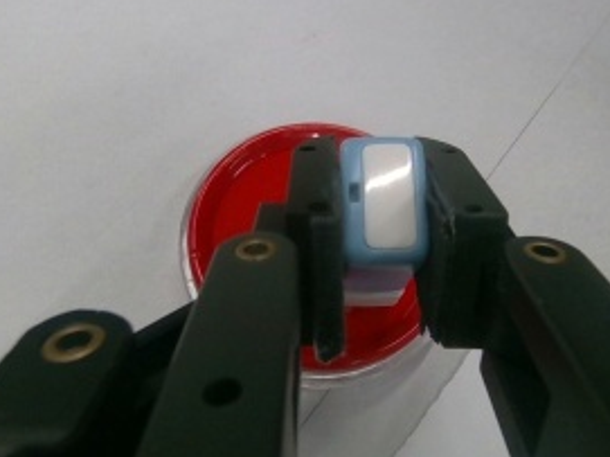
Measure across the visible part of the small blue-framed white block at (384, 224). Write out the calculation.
Physical size ≈ 3.8 cm
Endpoints: (381, 137), (387, 304)
Apparent size = √((387 - 381)² + (304 - 137)²) = 167 px
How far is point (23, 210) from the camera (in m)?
0.141
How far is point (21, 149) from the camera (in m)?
0.149
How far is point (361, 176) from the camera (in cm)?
9.9
